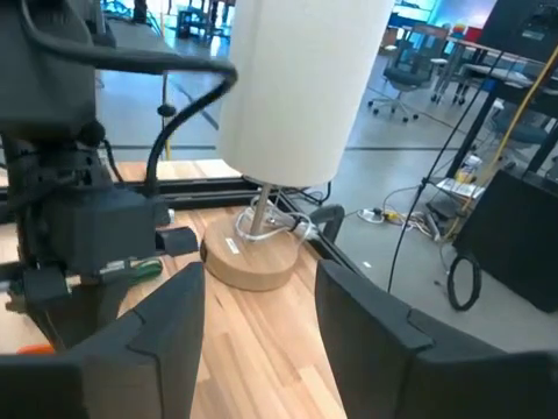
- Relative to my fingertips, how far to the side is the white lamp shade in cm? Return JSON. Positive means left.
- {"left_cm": -6.2}
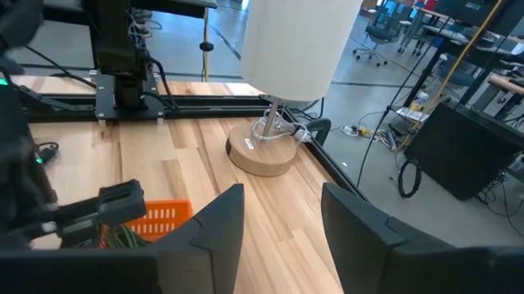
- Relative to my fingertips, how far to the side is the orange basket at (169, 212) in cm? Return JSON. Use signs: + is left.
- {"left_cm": 12.9}
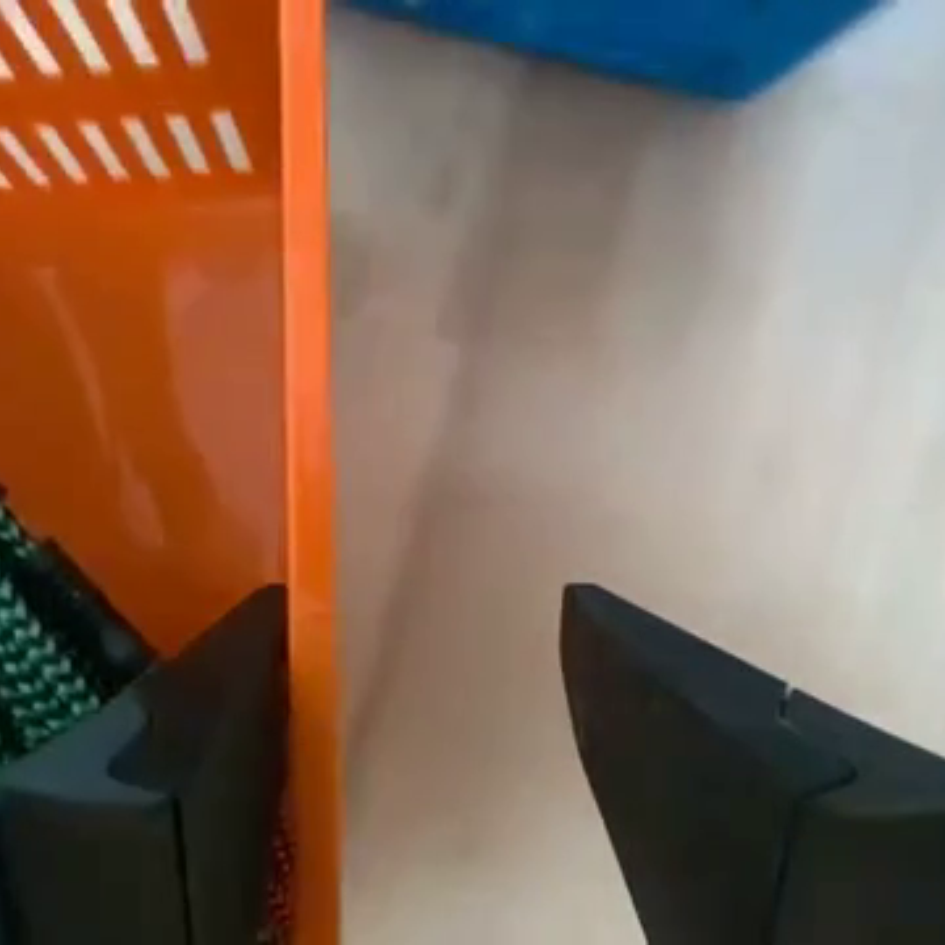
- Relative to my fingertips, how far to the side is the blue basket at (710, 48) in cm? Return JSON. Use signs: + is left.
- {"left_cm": -4.1}
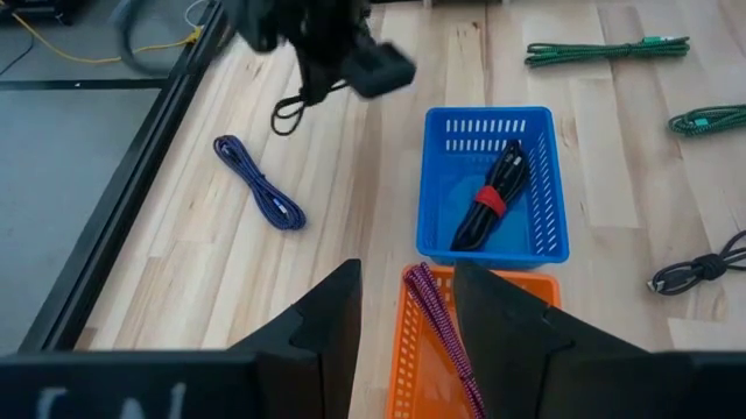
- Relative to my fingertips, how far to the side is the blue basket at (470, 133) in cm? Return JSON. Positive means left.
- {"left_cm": -8.4}
